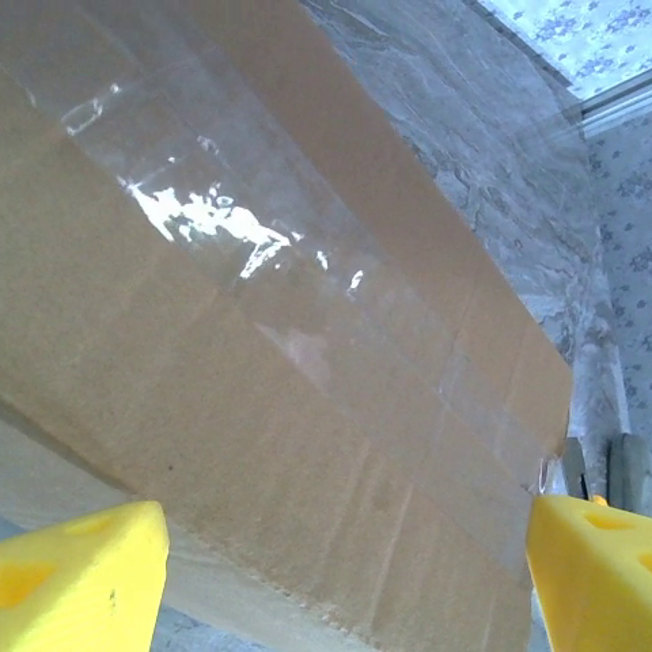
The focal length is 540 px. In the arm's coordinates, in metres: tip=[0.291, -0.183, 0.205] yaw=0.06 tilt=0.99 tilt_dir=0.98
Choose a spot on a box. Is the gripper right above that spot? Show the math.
Box: at (184, 261)
Going straight down, the gripper lands at: (271, 520)
Gap right in the picture ≈ -0.025 m
Gap up in the picture ≈ 0.050 m
Picture right, in the arm's axes = (cos(yaw), sin(yaw)) = (cos(0.06), sin(0.06)) = (0.998, 0.060)
Picture up, in the arm's axes = (-sin(yaw), cos(yaw)) = (-0.060, 0.998)
Move = gap right * picture right + gap up * picture up = -0.025 * (0.998, 0.060) + 0.050 * (-0.060, 0.998) = (-0.028, 0.048) m
New position = tip + move = (0.291, -0.183) + (-0.028, 0.048) = (0.263, -0.135) m
Distance to move = sqrt((-0.028)^2 + 0.048^2) = 0.056 m
Lined up (within 0.02 m)? 0.056 >= 0.02, so no
